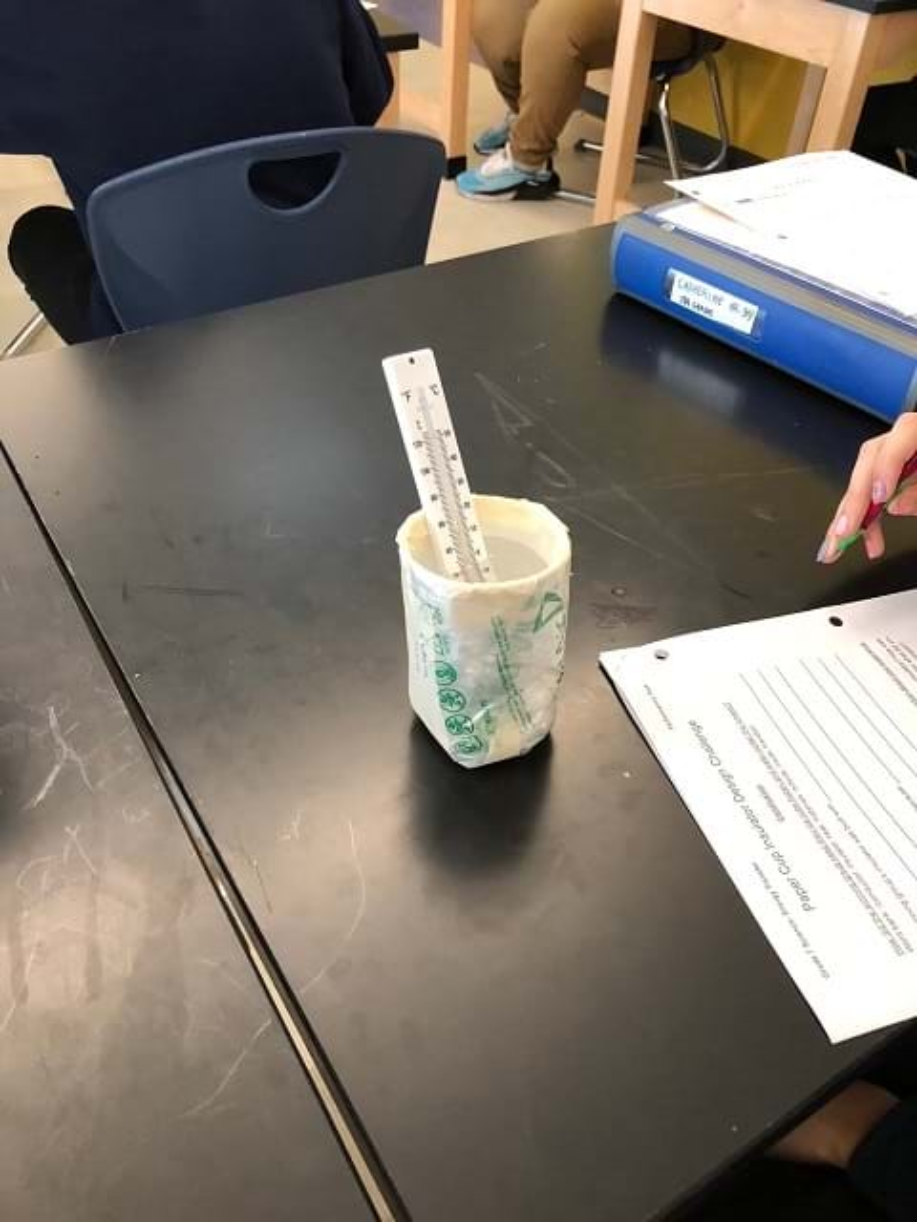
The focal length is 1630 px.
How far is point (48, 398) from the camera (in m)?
1.019
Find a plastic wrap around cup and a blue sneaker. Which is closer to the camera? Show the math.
Plastic wrap around cup: at (488, 632), depth ~ 74.4 cm
Blue sneaker: at (507, 180), depth ~ 293.2 cm
Comparison: 74.4 < 293.2
Answer: plastic wrap around cup
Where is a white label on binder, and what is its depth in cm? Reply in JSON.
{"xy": [711, 302], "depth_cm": 108.3}
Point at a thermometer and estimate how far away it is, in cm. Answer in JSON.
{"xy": [438, 466], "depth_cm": 76.0}
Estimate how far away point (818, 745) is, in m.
0.800
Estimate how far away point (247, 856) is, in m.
0.752
